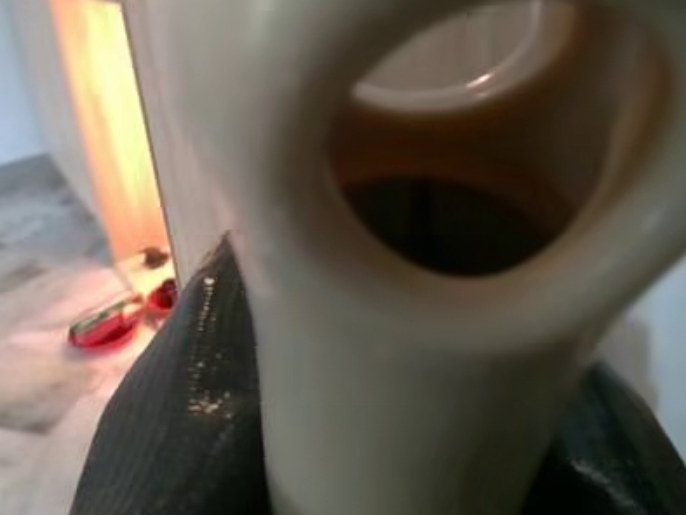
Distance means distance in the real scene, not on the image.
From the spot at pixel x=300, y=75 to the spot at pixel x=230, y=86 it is 6 millimetres.
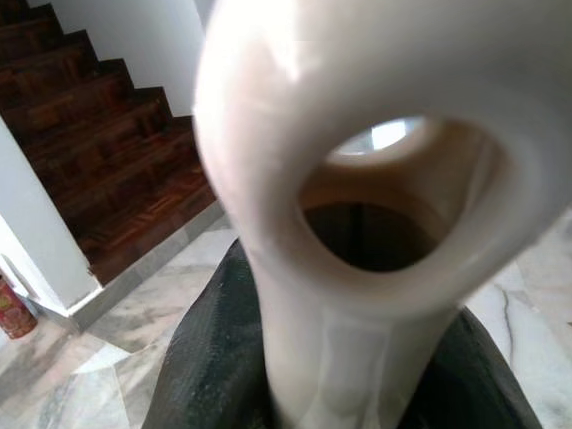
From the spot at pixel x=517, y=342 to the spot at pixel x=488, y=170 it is 1076 millimetres.
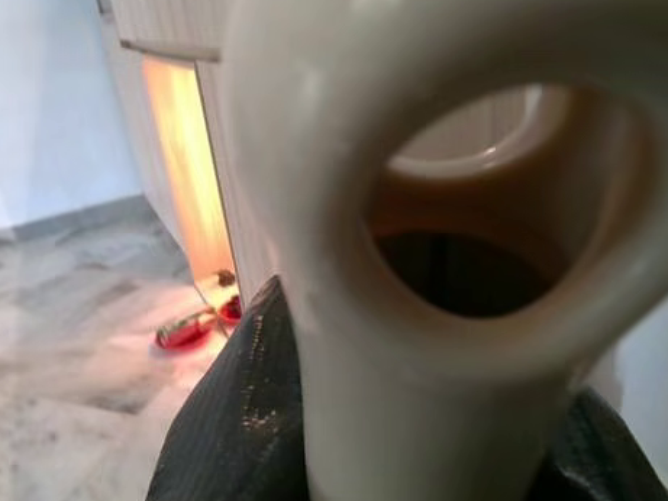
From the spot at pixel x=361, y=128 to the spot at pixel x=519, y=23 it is 16 millimetres.
